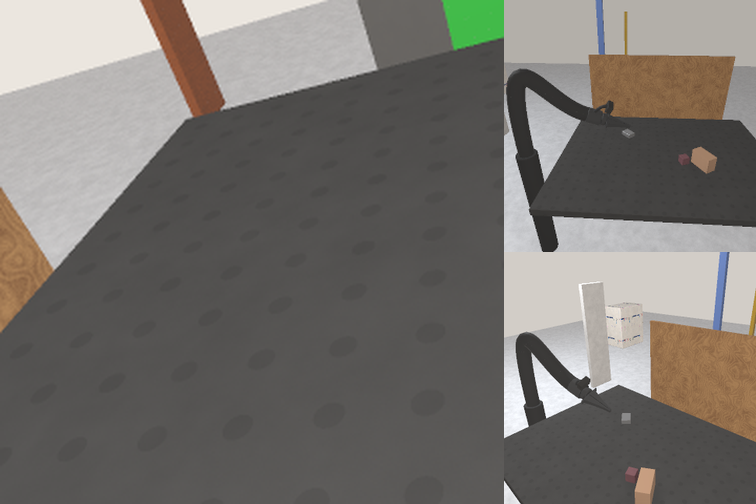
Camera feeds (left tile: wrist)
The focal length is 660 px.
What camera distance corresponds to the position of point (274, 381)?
333 mm

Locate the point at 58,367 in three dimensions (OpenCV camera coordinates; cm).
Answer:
(-11.2, 6.8, 42.6)

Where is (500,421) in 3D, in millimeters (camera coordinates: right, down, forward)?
(99, 68, 255)

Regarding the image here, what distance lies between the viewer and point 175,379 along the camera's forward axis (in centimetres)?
36.8

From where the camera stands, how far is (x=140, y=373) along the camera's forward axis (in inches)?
15.19

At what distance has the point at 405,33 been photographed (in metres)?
2.072

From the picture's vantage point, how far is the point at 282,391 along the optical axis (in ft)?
1.064

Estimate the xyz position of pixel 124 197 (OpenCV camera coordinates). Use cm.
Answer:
(-11.3, -5.1, 63.9)

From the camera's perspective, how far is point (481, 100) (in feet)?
1.731

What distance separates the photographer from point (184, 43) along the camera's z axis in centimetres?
282.6

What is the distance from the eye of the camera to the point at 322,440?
0.287m

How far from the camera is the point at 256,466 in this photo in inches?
11.47
